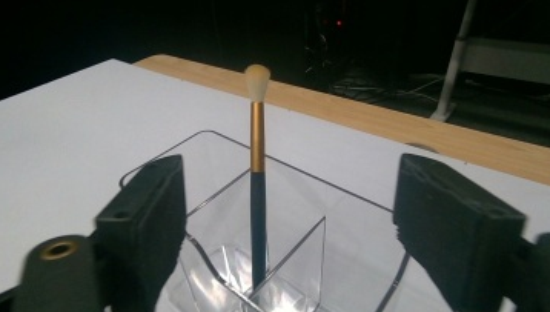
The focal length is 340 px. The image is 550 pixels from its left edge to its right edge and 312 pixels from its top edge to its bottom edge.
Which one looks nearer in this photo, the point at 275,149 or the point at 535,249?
the point at 535,249

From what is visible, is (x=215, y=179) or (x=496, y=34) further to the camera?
(x=496, y=34)

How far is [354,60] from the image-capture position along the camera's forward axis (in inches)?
78.78

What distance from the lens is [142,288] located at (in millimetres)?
66

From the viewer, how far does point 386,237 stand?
14.9cm

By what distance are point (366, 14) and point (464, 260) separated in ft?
6.242

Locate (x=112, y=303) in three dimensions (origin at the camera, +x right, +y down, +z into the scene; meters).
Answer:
(-0.033, 0.030, 0.067)

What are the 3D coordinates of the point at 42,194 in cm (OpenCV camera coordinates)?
(-22.4, 3.7, 31.0)

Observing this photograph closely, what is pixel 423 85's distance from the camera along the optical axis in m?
1.823

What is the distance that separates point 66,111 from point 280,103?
0.969 ft

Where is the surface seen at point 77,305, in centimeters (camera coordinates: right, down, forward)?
(-3.0, 2.2, 4.8)

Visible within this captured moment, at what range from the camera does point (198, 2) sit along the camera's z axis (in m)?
1.351

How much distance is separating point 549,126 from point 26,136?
1.877 metres

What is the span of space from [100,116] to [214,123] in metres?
0.161

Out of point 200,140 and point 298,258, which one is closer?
point 298,258

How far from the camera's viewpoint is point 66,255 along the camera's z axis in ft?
0.195

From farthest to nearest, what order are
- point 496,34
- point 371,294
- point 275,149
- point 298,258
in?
point 496,34, point 275,149, point 371,294, point 298,258

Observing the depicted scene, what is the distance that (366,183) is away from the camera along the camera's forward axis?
30.4 cm

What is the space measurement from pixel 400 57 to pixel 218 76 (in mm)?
1341

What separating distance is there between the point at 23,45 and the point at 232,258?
966 millimetres

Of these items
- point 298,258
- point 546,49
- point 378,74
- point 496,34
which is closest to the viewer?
point 298,258

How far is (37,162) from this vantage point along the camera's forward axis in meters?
0.352

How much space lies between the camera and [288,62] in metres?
1.657
